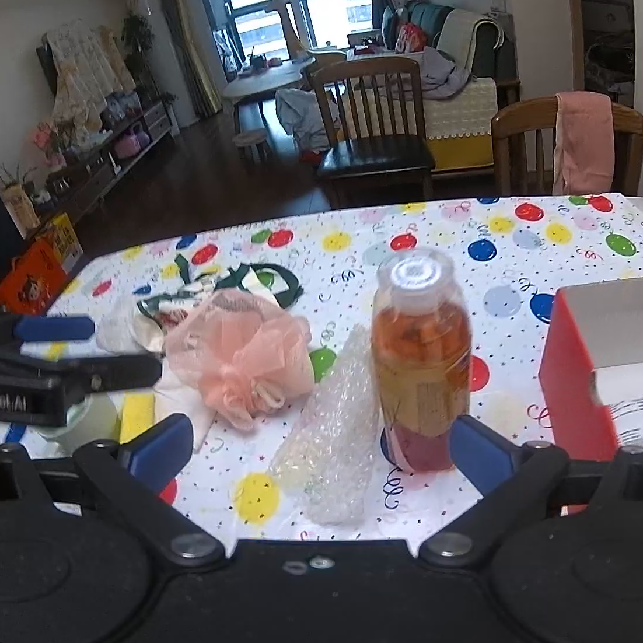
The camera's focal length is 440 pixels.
Prompt: Would cropping away the right half of the photo leave the bottle at pixel (421,332) in it?
A: yes
B: no
Response: B: no

Prompt: If the box at pixel (610,338) were pushed directly toward the centre of the photo, which way would it move in the image, right or left?
A: left
B: right
Response: A: left

